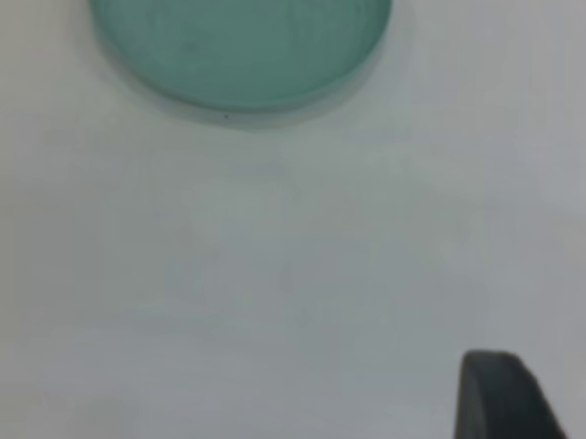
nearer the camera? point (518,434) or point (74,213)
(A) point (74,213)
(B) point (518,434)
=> B
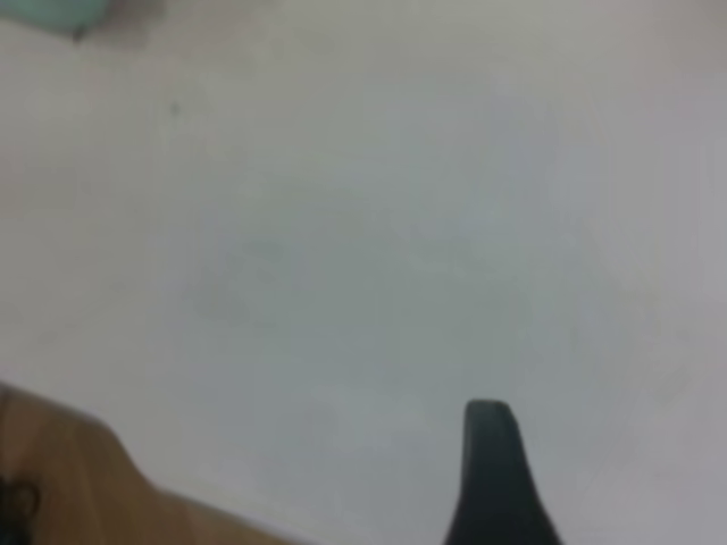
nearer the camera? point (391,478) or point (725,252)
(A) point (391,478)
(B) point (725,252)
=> A
